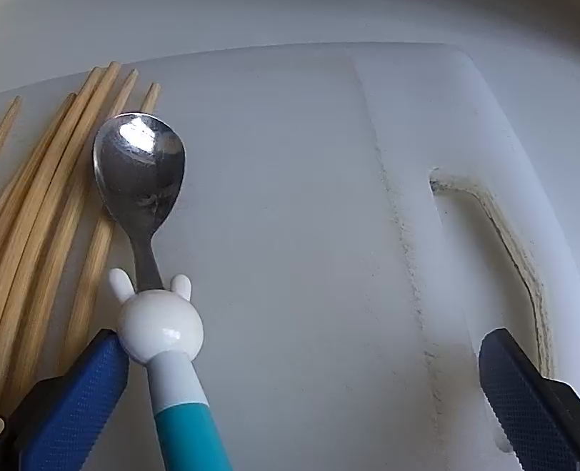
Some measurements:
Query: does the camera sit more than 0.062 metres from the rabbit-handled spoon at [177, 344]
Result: Yes
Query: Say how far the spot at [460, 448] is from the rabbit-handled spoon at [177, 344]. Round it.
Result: ~0.08 metres
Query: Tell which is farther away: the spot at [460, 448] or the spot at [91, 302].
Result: The spot at [91, 302]
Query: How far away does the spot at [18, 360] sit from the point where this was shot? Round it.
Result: ~0.11 metres
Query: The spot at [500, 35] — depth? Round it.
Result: ~0.22 metres
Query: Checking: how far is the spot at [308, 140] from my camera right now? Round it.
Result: ~0.16 metres
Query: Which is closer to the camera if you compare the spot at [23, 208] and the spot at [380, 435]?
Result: The spot at [380, 435]
